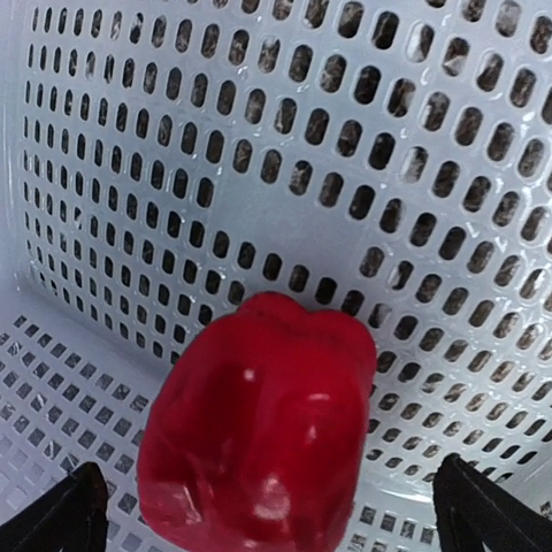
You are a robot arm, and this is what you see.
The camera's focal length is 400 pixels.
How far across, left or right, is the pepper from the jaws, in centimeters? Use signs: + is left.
0.5
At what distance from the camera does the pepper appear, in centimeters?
8.7
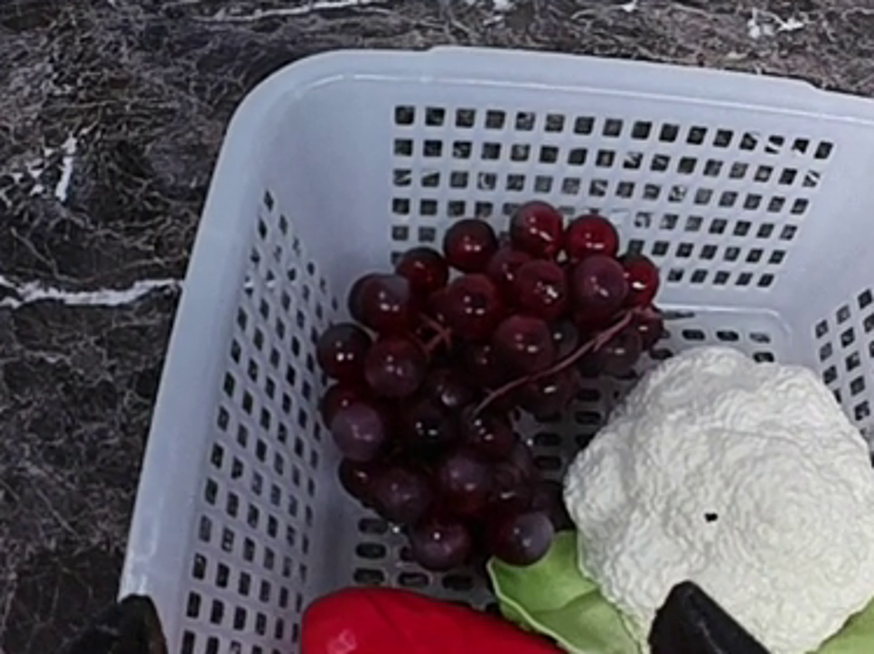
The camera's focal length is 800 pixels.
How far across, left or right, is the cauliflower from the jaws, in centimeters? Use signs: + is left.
-9.5
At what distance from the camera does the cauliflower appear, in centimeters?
21.2
